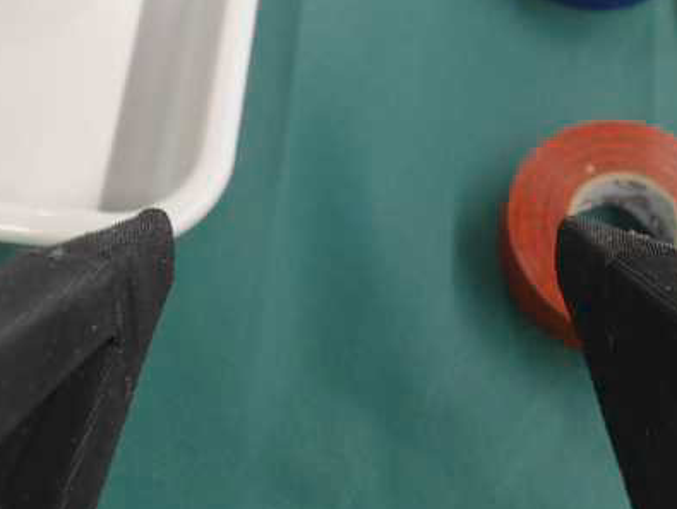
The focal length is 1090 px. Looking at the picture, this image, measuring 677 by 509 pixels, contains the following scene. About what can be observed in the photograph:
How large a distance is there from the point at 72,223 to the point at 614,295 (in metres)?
0.185

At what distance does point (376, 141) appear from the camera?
1.169 feet

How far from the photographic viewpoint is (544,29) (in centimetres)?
38.0

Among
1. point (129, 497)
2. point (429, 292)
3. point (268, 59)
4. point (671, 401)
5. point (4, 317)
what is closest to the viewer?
point (4, 317)

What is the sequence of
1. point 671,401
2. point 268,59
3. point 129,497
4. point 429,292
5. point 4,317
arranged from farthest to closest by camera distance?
point 268,59
point 429,292
point 129,497
point 671,401
point 4,317

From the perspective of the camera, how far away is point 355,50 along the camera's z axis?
369 mm

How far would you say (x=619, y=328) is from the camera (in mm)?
140

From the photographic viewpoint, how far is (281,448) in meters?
0.315

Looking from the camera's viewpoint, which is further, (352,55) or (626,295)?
(352,55)

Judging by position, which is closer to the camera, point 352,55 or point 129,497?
point 129,497

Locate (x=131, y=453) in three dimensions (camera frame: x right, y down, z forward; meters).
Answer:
(-0.058, 0.056, 0.311)

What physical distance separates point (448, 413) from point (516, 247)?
5.3 cm

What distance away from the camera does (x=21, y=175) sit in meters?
0.340

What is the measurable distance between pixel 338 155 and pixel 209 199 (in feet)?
0.218

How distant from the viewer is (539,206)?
33.3 cm

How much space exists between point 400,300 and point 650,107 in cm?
11.5

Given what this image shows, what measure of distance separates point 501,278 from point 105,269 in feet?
0.737

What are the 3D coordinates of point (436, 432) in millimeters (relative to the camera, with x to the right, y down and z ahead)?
(28, 52, 321)

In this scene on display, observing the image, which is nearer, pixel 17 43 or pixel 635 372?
pixel 635 372

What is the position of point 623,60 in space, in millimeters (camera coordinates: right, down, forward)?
(100, -68, 378)

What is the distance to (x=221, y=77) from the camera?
314 mm

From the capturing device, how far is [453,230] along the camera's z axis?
34.7 cm

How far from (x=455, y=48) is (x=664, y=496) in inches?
10.35
